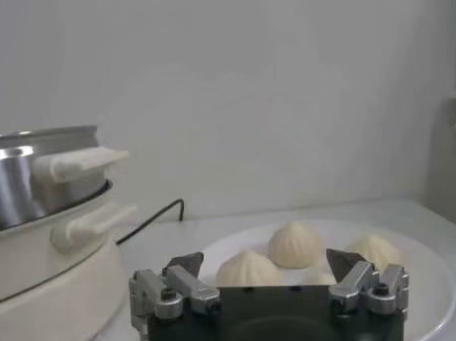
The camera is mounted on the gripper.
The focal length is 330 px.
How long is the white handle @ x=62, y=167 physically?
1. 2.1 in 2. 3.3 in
2.
